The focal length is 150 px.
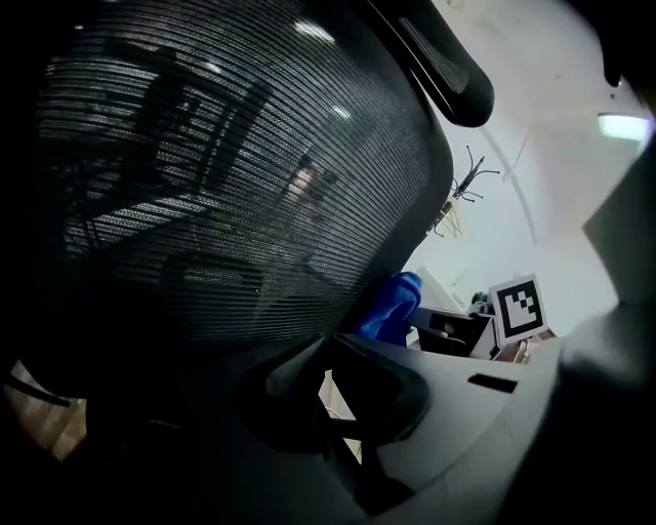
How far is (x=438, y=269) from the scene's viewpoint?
1.33 metres

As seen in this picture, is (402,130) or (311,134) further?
(402,130)

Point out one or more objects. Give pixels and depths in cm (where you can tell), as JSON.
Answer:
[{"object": "cloth", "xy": [390, 305], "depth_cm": 19.5}, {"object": "mesh", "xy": [204, 173]}]

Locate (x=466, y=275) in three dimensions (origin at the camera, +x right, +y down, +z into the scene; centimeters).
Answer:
(154.3, 16.8, 136.1)

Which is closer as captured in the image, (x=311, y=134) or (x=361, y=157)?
(x=311, y=134)

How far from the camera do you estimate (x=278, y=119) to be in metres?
0.07

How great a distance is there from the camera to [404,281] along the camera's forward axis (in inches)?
7.85

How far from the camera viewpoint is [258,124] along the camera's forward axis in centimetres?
6.8

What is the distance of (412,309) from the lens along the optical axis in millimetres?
192

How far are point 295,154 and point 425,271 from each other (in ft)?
4.94

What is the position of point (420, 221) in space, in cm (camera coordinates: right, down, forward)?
(14.9, -6.1, 22.0)

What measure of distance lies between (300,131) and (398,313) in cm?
22.8

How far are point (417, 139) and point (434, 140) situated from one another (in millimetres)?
46

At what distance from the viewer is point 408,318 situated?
19.4 centimetres

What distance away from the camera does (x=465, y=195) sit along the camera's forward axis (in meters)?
0.88

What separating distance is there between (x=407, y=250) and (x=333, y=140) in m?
0.20

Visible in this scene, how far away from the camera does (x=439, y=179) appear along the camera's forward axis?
7.93 inches
